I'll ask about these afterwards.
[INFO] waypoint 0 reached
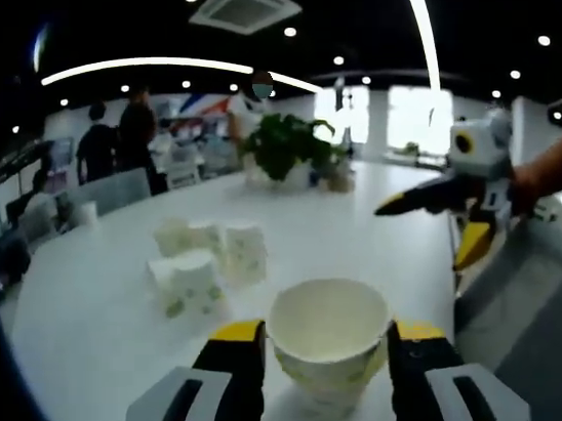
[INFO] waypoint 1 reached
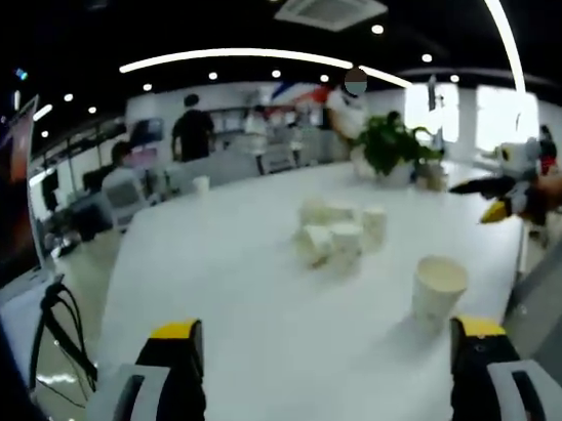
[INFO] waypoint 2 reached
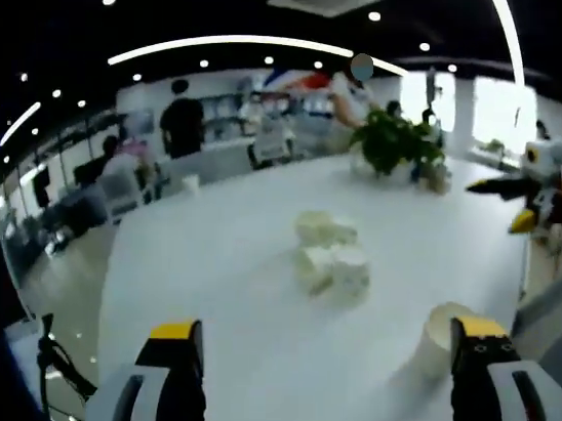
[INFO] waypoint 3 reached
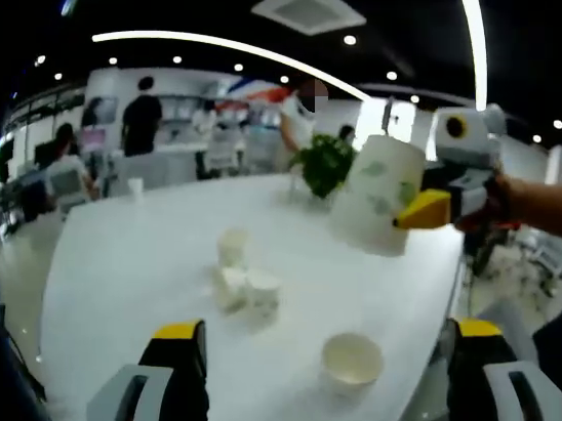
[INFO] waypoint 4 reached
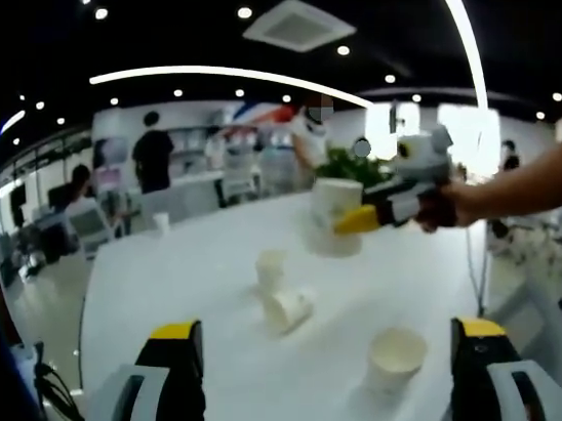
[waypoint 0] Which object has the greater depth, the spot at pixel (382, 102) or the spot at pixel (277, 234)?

the spot at pixel (382, 102)

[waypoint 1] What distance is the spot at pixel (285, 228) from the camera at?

~0.59 m

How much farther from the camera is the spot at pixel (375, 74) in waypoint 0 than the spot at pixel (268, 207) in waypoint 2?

3.38 m

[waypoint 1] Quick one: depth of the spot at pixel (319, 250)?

~0.36 m

